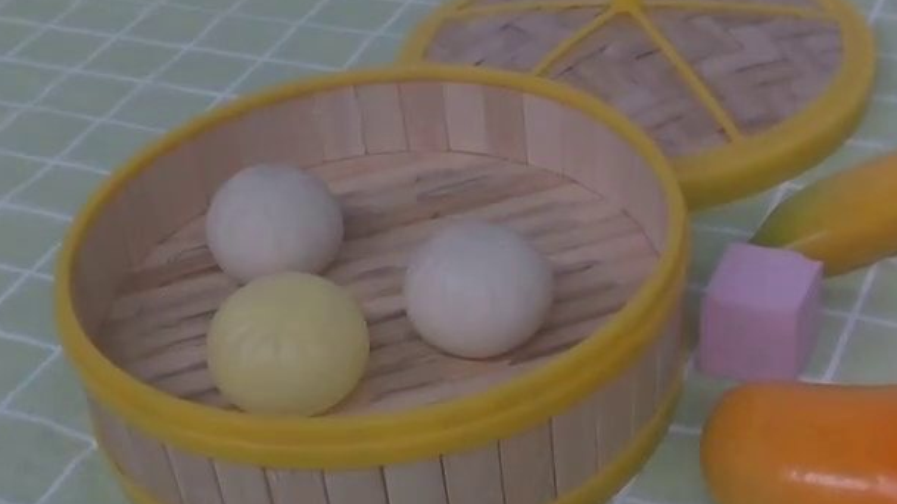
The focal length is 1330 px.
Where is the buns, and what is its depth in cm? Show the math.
Location: (273, 220)
Endpoints: (206, 229), (340, 211)
Size in the image = √((340 - 206)² + (229 - 211)²) = 135 px
Physical size ≈ 5.1 cm
Depth = focal length · physical size / size in the image = 1330 · 5.1 / 135 = 50.2 cm
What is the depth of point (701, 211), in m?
0.561
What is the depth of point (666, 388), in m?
0.453
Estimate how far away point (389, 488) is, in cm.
40.3
